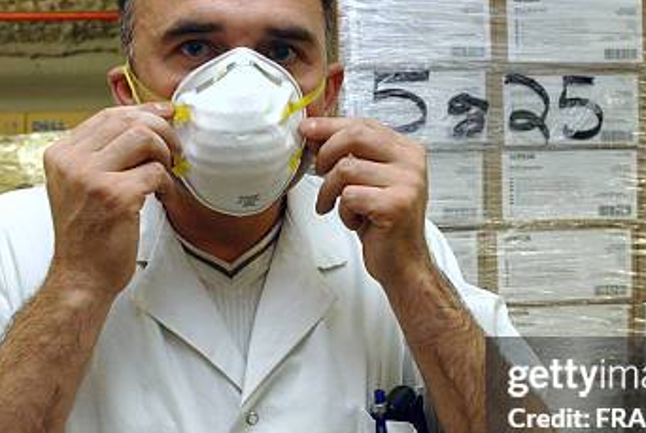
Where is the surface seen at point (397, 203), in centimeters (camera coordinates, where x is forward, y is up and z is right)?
(91, 2, 9)

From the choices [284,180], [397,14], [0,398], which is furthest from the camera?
[397,14]

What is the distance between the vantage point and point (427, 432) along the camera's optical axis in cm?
103

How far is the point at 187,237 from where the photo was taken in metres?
1.06

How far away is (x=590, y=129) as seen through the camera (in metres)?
2.00

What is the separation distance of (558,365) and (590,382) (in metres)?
0.06

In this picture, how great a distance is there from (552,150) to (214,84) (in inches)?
51.0

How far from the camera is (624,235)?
2017mm

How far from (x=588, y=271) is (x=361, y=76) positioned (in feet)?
2.63

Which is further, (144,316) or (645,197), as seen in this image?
(645,197)

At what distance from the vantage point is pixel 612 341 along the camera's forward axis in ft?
6.52

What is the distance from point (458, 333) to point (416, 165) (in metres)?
0.22

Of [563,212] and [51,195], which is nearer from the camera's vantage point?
[51,195]

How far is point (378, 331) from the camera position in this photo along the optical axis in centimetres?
106

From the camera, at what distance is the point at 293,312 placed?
1.01m

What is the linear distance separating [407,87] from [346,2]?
0.27 metres

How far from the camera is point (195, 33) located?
1.01 m

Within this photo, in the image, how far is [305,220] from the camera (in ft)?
3.68

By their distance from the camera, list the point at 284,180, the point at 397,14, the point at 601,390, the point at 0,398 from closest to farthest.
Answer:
1. the point at 0,398
2. the point at 284,180
3. the point at 601,390
4. the point at 397,14

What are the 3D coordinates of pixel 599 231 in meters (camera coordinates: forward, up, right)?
(2.01, -0.04, 0.75)

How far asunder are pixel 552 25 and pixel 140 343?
4.86ft

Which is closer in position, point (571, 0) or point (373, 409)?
point (373, 409)

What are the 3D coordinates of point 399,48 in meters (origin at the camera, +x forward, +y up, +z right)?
(1.98, 0.43, 0.20)
